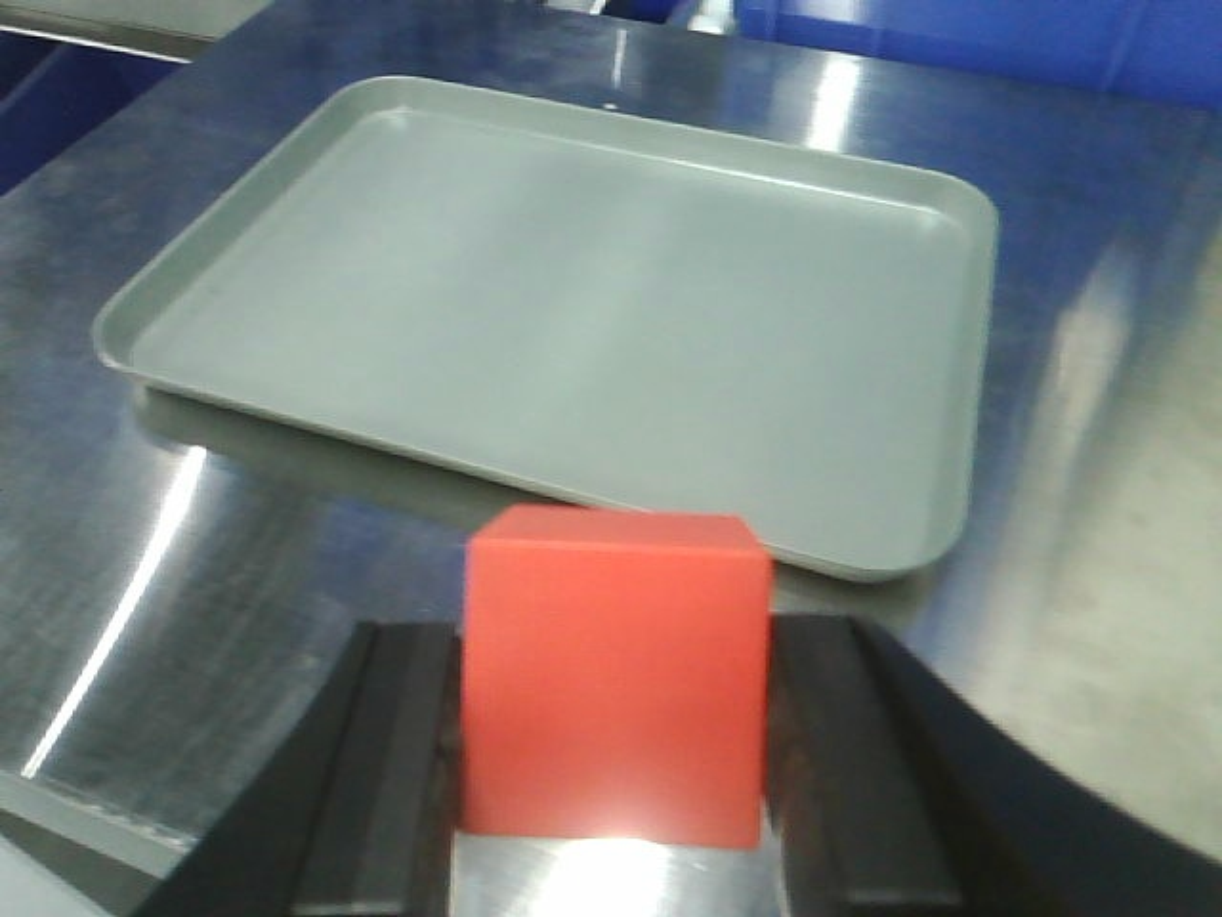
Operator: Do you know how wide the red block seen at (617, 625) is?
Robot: about 1.3in
